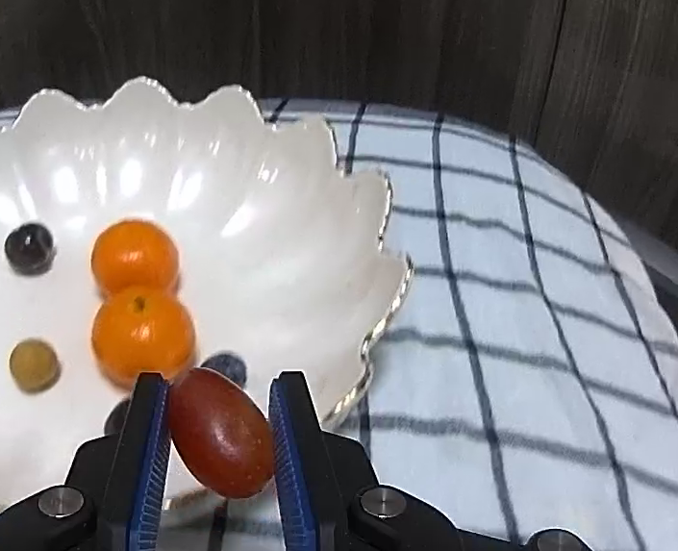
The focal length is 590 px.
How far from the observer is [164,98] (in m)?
0.343

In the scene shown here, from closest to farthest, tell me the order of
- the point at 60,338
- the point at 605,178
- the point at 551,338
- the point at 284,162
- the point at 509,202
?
the point at 60,338
the point at 551,338
the point at 284,162
the point at 509,202
the point at 605,178

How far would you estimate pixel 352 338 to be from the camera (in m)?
0.236

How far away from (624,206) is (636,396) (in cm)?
24.3

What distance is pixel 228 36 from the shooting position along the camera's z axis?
0.668 m

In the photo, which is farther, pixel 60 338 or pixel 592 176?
pixel 592 176

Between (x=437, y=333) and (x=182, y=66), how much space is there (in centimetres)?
49.3

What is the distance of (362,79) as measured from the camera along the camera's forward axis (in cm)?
61.7

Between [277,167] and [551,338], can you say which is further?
[277,167]

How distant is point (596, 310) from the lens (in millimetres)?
318

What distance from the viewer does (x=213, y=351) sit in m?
0.277

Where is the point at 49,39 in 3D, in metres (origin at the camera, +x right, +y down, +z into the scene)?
(-0.281, -0.235, 0.504)

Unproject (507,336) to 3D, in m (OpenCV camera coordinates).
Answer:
(0.089, 0.032, 0.302)

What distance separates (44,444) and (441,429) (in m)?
0.174

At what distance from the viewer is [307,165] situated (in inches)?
12.51

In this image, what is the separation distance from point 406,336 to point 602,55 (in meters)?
0.294

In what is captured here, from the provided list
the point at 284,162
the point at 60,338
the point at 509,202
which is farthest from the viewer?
the point at 509,202

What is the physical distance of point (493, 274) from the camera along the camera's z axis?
1.102 ft

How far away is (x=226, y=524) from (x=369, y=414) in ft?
0.267

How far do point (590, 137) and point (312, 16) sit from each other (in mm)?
339

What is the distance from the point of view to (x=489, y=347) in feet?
0.971

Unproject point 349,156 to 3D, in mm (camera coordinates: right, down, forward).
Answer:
(9, -84, 415)

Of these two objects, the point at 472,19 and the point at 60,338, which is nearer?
the point at 60,338
